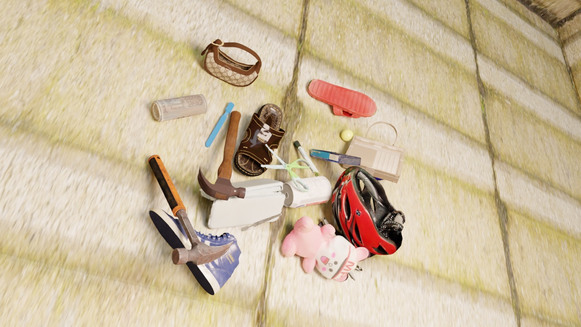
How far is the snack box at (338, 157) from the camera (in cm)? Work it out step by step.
Edge pixels: (309, 152), (360, 162)
Real size across the view ≈ 15.3 cm
Apparent size = √((360 - 309)² + (162 - 152)²) = 52 px
Focal length ≈ 420 px
Distance from the camera = focal length · real size / apparent size = 420 · 15.3 / 52 = 123.6 cm
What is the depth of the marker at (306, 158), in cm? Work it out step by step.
Edge pixels: (294, 141), (319, 175)
Real size across the view ≈ 12.3 cm
Apparent size = √((319 - 294)² + (175 - 141)²) = 42 px
Distance from the camera = focal length · real size / apparent size = 420 · 12.3 / 42 = 123.0 cm
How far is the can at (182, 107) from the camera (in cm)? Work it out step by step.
Edge pixels: (151, 111), (206, 103)
Real size across the view ≈ 14.5 cm
Apparent size = √((206 - 151)² + (111 - 103)²) = 56 px
Distance from the camera = focal length · real size / apparent size = 420 · 14.5 / 56 = 108.8 cm
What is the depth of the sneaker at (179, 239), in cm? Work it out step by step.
Edge pixels: (150, 210), (215, 293)
Real size across the view ≈ 24.0 cm
Apparent size = √((215 - 150)² + (293 - 210)²) = 105 px
Distance from the camera = focal length · real size / apparent size = 420 · 24.0 / 105 = 96.0 cm
